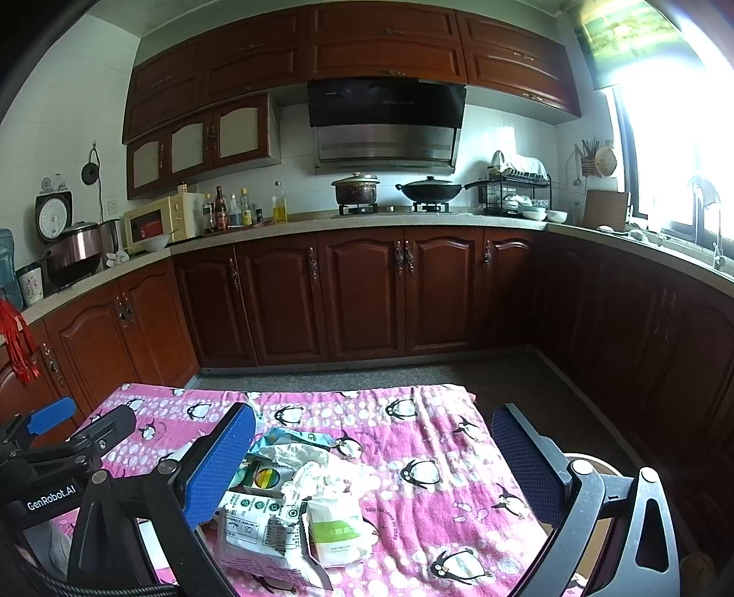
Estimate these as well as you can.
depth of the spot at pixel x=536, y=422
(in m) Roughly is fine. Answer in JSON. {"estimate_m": 1.03}
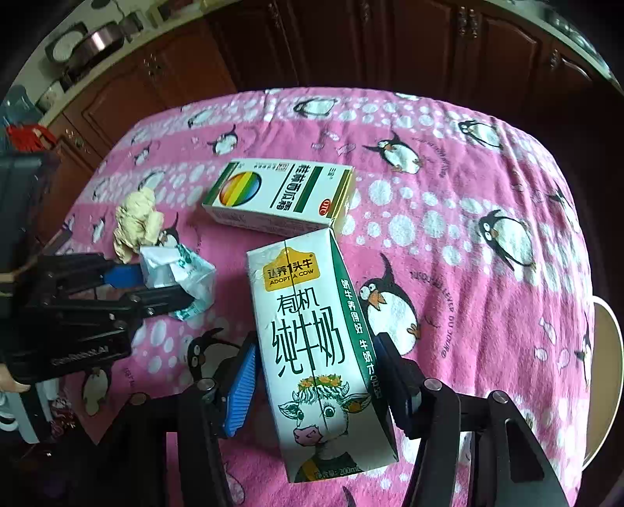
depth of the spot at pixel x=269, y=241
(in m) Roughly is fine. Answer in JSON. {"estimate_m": 0.17}
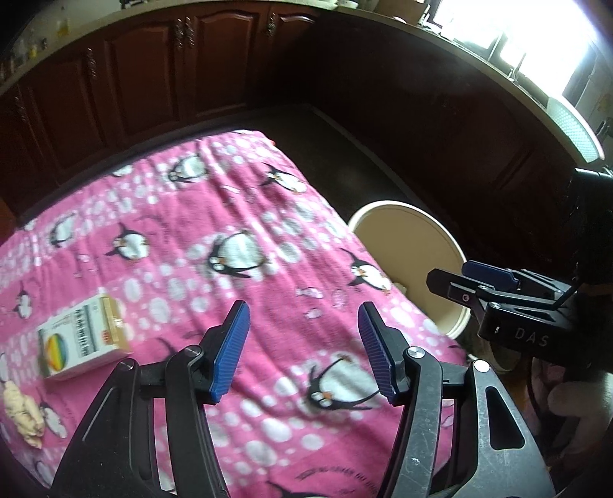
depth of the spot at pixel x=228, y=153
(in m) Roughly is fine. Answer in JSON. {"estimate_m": 0.27}
